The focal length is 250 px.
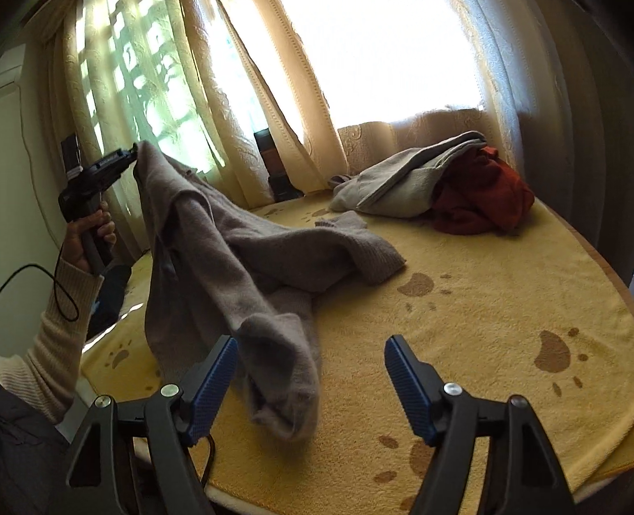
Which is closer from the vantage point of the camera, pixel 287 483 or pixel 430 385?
pixel 430 385

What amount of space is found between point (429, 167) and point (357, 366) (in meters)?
0.276

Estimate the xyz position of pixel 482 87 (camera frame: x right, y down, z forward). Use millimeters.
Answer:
(421, -440, 430)

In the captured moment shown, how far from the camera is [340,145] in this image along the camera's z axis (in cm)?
58.0

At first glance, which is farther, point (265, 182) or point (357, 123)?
point (265, 182)

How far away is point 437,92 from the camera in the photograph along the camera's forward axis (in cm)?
49.8

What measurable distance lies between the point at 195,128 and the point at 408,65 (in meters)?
0.643

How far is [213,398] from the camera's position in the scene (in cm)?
7.3

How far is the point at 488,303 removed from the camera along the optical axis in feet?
0.669

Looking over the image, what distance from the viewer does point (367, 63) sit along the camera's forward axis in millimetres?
500

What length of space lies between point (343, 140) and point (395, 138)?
0.455 feet

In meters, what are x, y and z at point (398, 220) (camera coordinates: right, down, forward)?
(0.138, -0.064, 0.411)

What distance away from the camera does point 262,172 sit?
2.326 feet

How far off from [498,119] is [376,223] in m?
0.453

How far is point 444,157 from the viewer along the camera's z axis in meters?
0.297

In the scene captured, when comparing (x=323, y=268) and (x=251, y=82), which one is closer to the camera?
(x=323, y=268)

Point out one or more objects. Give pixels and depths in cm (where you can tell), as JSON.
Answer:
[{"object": "grey sweater", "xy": [217, 239]}, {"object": "yellow blanket", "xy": [480, 288], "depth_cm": 22.3}]

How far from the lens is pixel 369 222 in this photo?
436mm
